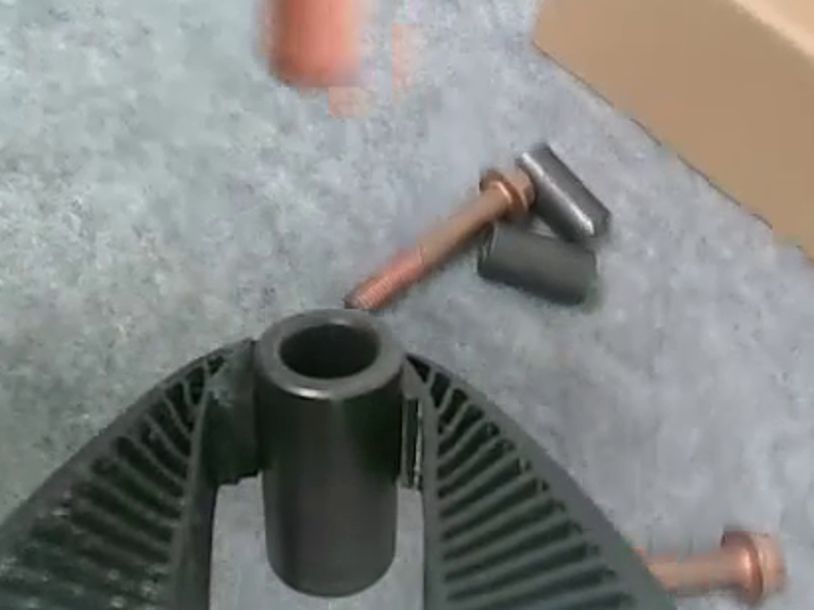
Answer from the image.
**Estimate the sleeve's real width, not how big it looks in the image.**
About 1.9 cm.

**Tell me the distance from the camera to the sleeve.**
Looks like 12.0 cm.

**Longest side of the sleeve — how long?**
Somewhere around 4.2 cm.

